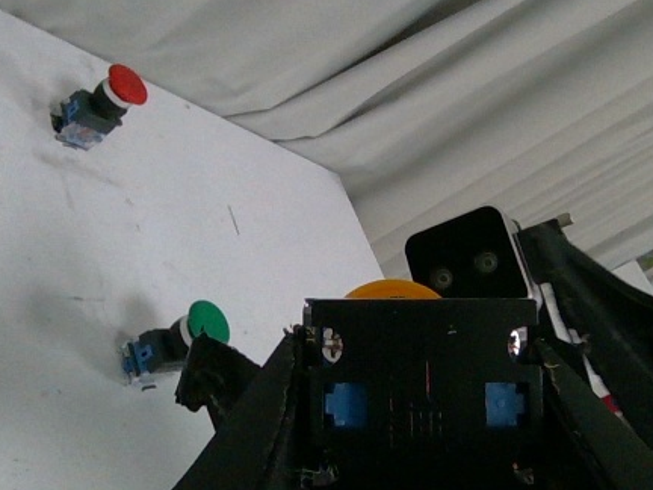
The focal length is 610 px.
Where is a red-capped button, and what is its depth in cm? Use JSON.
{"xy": [129, 86], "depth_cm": 48.1}
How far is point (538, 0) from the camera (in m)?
0.737
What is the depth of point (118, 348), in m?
0.432
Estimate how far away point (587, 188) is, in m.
1.332
